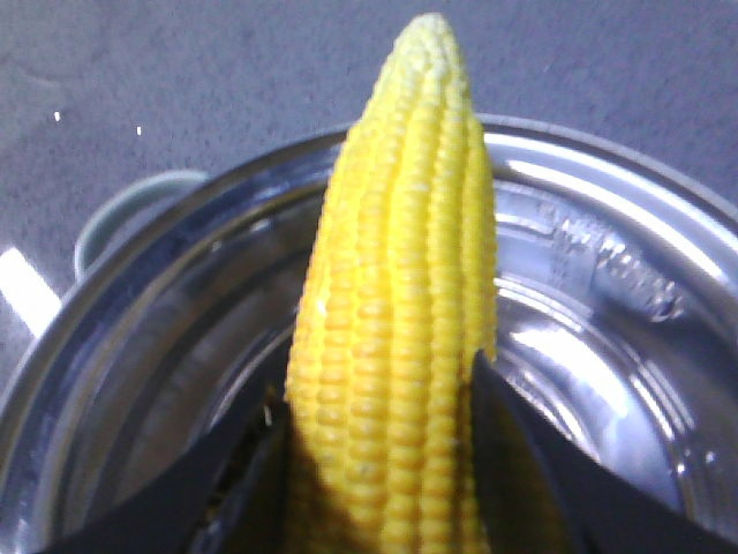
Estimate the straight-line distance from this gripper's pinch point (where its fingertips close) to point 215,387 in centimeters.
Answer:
11.9

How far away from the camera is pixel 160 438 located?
0.660 ft

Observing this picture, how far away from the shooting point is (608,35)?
0.434 metres

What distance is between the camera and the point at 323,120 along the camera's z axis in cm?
43.1

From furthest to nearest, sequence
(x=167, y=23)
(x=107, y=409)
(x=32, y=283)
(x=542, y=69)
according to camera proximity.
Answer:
(x=167, y=23), (x=542, y=69), (x=32, y=283), (x=107, y=409)

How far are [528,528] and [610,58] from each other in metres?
0.428

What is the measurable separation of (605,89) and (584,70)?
0.082 feet

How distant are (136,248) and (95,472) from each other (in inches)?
2.99

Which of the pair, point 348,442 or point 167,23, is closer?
point 348,442

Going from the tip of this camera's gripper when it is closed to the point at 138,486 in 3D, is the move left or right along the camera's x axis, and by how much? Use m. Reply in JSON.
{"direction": "left", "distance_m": 0.078}

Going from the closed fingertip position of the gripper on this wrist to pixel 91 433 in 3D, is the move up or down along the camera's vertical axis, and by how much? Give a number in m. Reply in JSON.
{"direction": "down", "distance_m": 0.022}

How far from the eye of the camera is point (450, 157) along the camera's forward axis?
120mm

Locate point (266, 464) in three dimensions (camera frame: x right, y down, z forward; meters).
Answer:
(-0.014, 0.029, 0.083)

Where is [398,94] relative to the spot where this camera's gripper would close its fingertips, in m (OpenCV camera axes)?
(0.004, -0.070, 0.010)

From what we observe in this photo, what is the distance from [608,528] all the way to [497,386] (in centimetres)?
3.4

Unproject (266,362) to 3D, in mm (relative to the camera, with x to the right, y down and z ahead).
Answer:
(-39, 39, 226)

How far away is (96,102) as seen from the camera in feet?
1.613

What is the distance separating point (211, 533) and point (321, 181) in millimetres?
165

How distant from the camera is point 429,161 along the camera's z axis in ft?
0.387

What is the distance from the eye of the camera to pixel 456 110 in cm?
12.5

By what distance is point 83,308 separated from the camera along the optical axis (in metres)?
0.195

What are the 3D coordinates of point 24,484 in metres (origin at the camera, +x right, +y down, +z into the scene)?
(-0.099, 0.064, 0.167)

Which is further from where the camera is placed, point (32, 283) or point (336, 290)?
point (32, 283)

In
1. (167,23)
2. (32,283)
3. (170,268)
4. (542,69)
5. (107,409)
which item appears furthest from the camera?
(167,23)

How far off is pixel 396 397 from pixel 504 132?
13.6 centimetres

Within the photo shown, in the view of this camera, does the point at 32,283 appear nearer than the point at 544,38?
Yes

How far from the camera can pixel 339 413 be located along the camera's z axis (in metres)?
0.096
